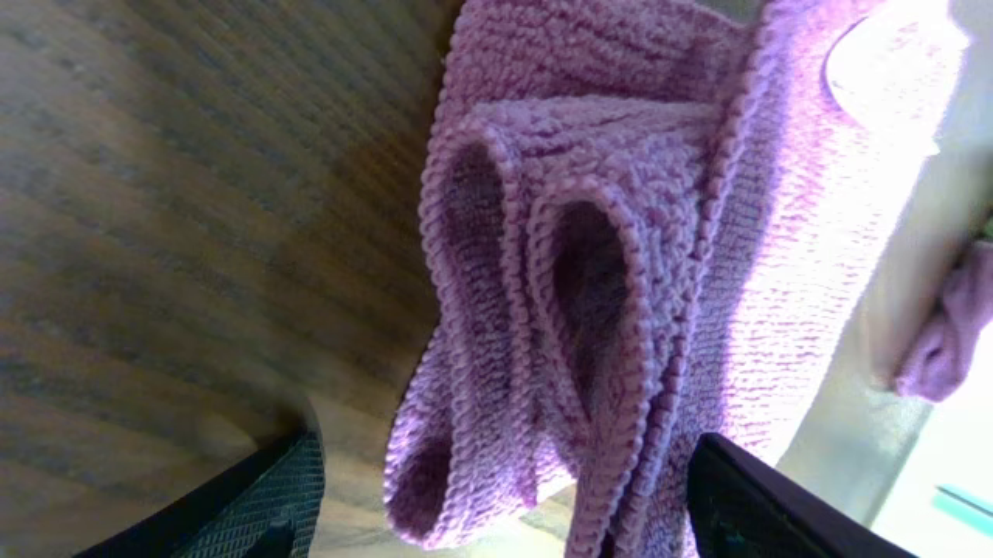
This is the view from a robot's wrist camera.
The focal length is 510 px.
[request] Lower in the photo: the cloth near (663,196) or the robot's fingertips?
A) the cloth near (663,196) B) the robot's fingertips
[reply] B) the robot's fingertips
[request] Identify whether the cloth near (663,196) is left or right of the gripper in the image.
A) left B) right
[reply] B) right
